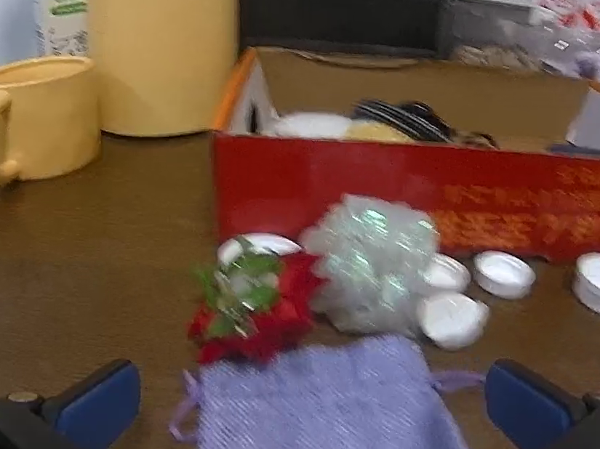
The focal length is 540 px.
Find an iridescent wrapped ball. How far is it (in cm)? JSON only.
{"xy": [376, 265], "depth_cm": 22.2}
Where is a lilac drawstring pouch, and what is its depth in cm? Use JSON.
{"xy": [329, 436], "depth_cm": 18.2}
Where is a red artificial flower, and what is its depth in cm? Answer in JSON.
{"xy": [256, 305], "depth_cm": 19.7}
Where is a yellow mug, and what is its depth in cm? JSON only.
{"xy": [34, 120], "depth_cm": 34.7}
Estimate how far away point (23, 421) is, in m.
0.082
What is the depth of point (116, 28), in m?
0.404
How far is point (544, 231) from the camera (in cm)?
28.5
